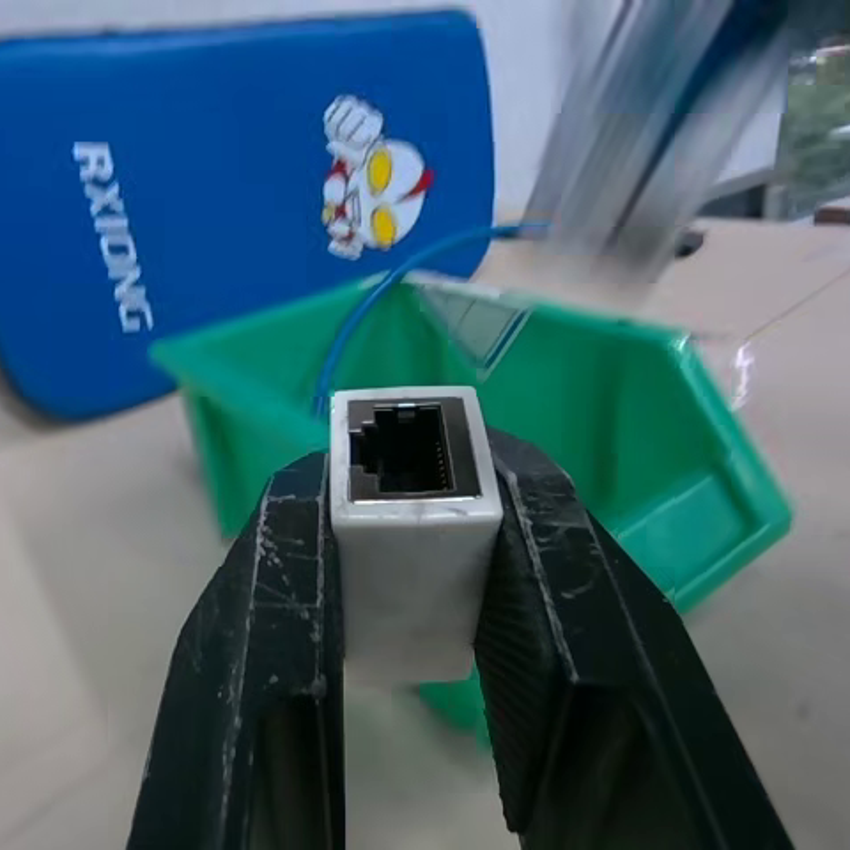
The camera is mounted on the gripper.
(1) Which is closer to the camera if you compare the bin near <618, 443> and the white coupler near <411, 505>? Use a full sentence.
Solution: Comparing the bin near <618, 443> with the white coupler near <411, 505>, the nearer to the camera is the white coupler.
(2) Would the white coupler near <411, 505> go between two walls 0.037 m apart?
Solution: Yes
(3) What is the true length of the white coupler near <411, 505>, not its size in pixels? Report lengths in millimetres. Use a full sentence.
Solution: The longest visible dimension of the white coupler near <411, 505> is 38 mm.
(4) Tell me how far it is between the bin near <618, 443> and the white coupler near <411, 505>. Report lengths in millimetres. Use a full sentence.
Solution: A string stretched from the bin near <618, 443> to the white coupler near <411, 505> would measure 158 mm.
